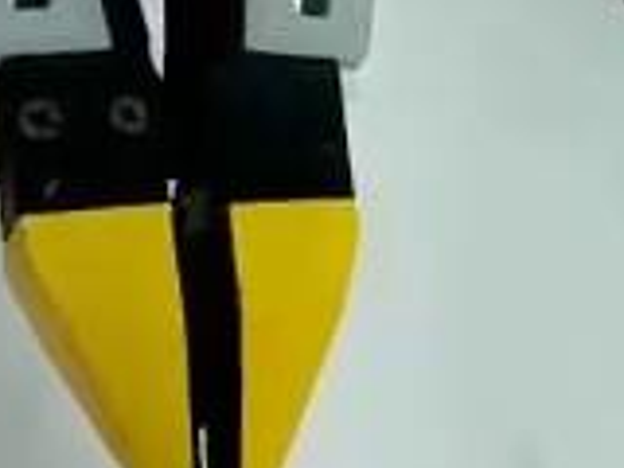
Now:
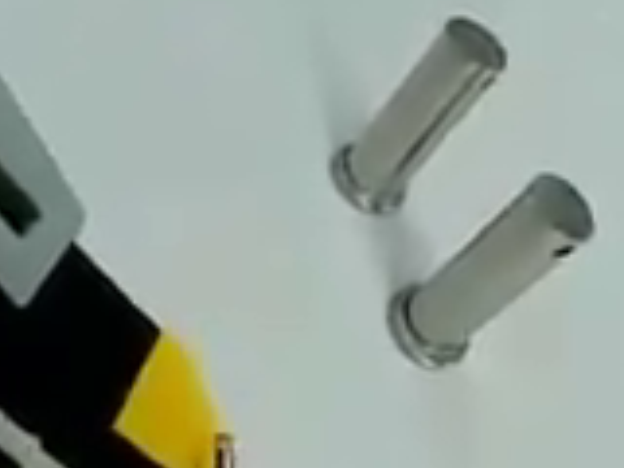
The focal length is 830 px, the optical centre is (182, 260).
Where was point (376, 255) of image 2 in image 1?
out of view
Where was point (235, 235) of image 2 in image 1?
[616, 393]
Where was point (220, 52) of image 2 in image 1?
[610, 256]
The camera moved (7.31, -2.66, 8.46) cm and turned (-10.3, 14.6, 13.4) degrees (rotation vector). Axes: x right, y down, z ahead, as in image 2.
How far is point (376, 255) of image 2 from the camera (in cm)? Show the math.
In image 1: out of view, so can't triangulate
Depth ≈ 23.8 cm
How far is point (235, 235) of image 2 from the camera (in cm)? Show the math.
In image 1: (616, 393)
Lens distortion: too large to triangulate
Depth ≈ 22.6 cm
